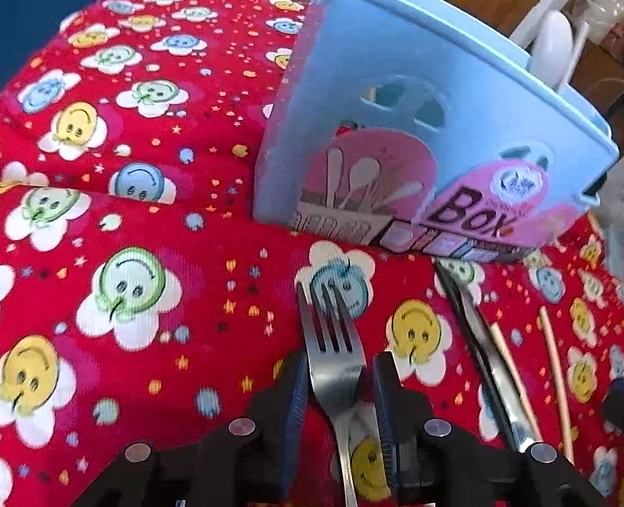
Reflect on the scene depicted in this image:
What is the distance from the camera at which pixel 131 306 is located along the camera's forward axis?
0.11 m

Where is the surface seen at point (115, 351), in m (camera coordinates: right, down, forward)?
(-0.069, 0.033, 0.104)

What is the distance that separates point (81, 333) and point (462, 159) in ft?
0.51

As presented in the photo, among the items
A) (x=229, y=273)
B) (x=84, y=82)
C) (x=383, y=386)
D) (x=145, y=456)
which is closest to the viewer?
(x=145, y=456)

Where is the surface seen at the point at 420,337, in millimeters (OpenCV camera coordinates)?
(48, 37, 147)

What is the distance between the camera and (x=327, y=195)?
0.455 feet

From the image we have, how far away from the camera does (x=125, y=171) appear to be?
155mm

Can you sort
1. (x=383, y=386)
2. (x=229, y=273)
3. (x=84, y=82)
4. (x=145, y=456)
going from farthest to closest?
(x=84, y=82) → (x=229, y=273) → (x=383, y=386) → (x=145, y=456)

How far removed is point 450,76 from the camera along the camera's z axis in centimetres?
9.3

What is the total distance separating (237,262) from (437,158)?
8.7 centimetres

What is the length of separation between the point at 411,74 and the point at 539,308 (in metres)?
0.17

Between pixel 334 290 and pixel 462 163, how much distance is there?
0.07 m

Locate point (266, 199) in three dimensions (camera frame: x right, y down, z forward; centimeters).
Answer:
(-2.0, -2.4, 15.2)

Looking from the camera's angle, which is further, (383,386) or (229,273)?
(229,273)

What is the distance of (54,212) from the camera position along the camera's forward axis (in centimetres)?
11.8

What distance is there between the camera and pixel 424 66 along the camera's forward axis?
3.59 inches

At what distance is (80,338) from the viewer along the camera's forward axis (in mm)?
101

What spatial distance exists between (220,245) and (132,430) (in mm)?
79

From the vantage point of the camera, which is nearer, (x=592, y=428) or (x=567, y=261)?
(x=592, y=428)

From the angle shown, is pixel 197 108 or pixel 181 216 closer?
pixel 181 216

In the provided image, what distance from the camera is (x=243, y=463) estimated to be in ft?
0.23

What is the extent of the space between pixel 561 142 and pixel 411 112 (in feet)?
0.22

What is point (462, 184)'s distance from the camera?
13.1 centimetres
